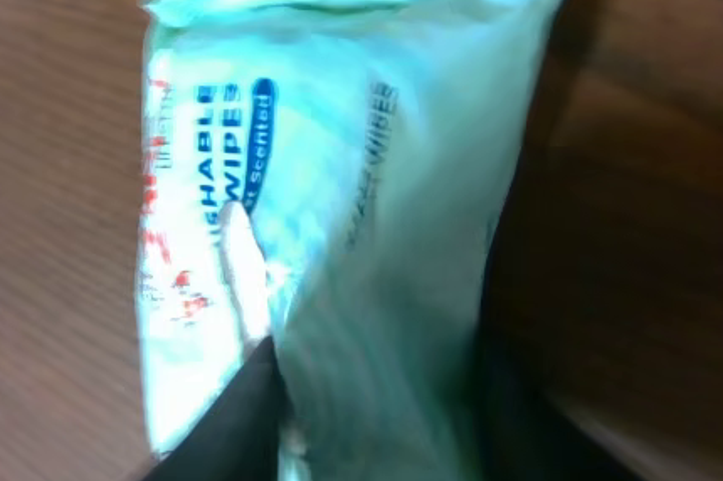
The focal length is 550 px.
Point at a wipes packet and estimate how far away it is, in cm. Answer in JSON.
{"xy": [340, 68], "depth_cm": 8.2}
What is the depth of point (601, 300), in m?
0.10
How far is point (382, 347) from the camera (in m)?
0.08
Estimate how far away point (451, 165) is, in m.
0.09
